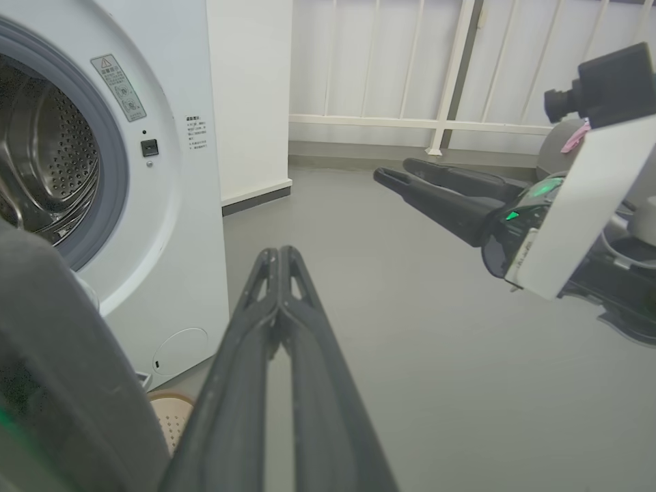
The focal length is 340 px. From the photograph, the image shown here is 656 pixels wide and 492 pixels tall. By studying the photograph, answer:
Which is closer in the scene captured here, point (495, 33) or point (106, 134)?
point (106, 134)

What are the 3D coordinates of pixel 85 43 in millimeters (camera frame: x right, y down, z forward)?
(-271, -229, 332)

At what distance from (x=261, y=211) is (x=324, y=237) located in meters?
0.292

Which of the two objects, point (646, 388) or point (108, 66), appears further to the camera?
point (646, 388)

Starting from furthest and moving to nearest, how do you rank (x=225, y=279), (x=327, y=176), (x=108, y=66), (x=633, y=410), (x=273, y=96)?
(x=327, y=176), (x=273, y=96), (x=633, y=410), (x=225, y=279), (x=108, y=66)

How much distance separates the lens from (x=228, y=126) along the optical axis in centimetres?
111.6

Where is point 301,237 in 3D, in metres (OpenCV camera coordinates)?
(-0.095, -0.028, 1.145)

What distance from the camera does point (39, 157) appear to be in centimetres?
61.4

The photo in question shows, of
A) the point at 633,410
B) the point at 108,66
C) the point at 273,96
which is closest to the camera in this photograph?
the point at 108,66

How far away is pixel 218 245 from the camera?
0.574 meters

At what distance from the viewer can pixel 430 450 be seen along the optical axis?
2.030 ft

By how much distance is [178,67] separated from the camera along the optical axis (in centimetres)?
40.1

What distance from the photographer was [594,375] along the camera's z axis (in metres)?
0.804

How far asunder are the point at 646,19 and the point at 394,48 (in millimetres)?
881

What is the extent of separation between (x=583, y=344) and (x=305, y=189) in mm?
1053

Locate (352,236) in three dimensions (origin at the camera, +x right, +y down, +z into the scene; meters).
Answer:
(0.080, -0.034, 1.188)

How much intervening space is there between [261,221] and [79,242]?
80.6 centimetres

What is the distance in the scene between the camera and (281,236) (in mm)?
1136

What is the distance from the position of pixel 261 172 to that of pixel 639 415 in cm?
124.1

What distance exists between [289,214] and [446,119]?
0.759 m

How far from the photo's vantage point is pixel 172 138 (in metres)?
0.450

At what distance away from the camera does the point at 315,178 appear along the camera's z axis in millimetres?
1582

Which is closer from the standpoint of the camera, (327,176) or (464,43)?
(464,43)
